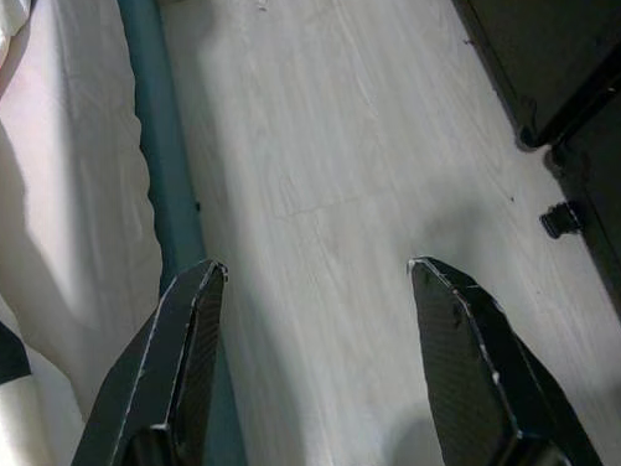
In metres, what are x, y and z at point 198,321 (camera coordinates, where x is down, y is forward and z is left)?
(0.015, 0.085, 0.019)

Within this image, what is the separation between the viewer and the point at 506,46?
0.713 m

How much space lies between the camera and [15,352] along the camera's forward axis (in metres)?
0.295

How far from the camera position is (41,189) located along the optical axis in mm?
394

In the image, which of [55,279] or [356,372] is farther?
[356,372]

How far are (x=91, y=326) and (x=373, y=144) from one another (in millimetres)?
566

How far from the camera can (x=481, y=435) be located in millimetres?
78

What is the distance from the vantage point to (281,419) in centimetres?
69.2

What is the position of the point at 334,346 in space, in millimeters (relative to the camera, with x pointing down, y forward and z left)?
(160, 722, -32)

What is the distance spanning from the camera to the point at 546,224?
756 mm

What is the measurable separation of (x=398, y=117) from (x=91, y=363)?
63.5cm

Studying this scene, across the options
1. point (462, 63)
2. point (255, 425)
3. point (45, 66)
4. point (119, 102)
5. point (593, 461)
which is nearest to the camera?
point (593, 461)

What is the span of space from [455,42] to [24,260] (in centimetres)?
77.2

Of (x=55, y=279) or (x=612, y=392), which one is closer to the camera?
(x=55, y=279)

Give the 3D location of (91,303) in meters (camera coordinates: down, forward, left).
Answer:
(0.053, 0.379, 0.167)

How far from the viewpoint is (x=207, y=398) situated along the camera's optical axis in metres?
0.091

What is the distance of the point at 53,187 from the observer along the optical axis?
397 millimetres

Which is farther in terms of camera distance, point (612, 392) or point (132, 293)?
point (612, 392)

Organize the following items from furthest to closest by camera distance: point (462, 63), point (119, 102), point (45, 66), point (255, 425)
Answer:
point (462, 63), point (255, 425), point (119, 102), point (45, 66)

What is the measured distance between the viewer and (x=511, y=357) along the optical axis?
0.079 meters

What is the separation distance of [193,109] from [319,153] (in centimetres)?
23.0

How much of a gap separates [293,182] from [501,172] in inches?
12.67
